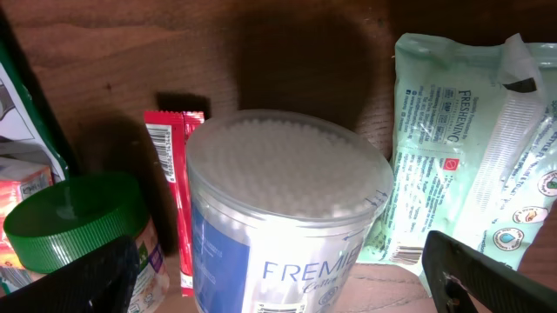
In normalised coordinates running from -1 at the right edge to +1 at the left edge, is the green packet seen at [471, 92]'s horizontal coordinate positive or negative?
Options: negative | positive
negative

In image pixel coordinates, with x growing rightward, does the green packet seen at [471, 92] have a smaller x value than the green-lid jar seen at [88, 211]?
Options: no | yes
no

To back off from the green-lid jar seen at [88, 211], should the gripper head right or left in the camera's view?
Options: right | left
right

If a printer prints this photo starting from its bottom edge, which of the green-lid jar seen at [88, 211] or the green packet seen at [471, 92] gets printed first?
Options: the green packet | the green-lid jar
the green-lid jar

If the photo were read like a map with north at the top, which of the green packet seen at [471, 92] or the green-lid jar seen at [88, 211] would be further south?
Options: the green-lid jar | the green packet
the green-lid jar

